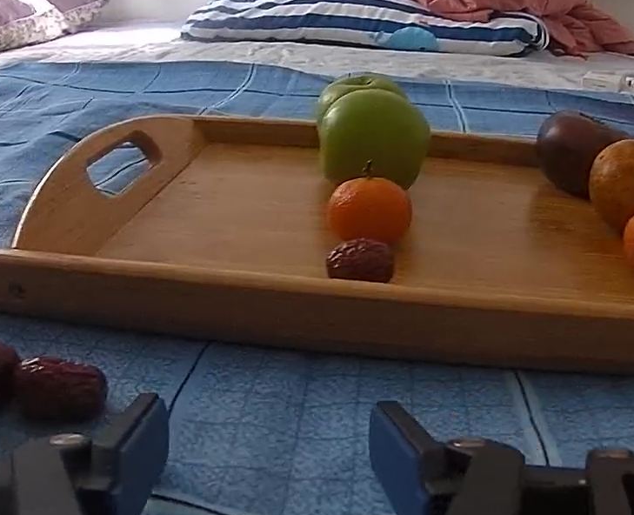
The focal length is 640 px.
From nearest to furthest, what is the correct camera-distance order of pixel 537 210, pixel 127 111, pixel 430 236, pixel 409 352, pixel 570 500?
pixel 570 500 < pixel 409 352 < pixel 430 236 < pixel 537 210 < pixel 127 111

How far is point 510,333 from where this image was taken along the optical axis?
0.212m

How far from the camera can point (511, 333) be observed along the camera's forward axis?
212 millimetres

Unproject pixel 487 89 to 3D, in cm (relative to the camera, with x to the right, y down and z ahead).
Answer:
(18.7, -18.1, 67.4)

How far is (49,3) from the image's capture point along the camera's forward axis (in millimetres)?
1487

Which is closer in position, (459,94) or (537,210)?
(537,210)

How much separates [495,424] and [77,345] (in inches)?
5.63

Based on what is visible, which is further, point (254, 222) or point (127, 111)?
point (127, 111)

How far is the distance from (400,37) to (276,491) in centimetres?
109.4

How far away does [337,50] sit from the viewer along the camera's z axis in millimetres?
1115

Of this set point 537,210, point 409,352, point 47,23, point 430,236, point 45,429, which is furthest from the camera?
point 47,23

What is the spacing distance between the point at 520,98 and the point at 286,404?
55.1 centimetres

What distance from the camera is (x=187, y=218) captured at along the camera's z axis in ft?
1.035

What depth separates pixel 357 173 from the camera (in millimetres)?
323

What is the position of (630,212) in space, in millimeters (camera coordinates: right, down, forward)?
(157, -22, 297)

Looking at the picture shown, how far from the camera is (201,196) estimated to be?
34.9 cm

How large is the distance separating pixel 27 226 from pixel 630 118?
0.589m

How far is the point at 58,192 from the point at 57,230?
0.024 metres

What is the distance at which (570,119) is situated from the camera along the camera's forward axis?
1.216ft

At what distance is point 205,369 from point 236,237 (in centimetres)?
10.0

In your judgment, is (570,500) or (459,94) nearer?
(570,500)

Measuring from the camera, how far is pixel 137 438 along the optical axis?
103 millimetres

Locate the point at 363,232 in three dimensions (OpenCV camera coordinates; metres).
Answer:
(0.020, -0.011, 0.280)
